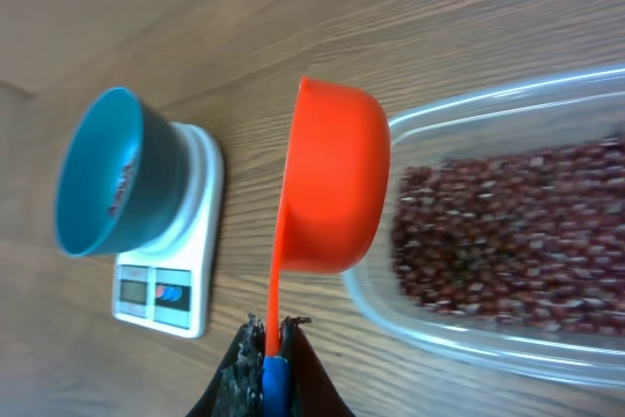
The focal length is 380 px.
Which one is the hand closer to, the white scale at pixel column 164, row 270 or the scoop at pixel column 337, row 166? scoop
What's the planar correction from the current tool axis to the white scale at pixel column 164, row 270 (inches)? left: 4.7 and down: 5.8
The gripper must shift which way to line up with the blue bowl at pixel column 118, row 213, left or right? left
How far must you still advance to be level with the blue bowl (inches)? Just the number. 7.9
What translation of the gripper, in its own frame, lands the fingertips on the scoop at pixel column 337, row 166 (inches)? right: 0.6, up: 1.5 and forward: 1.0
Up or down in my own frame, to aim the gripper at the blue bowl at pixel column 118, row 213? down
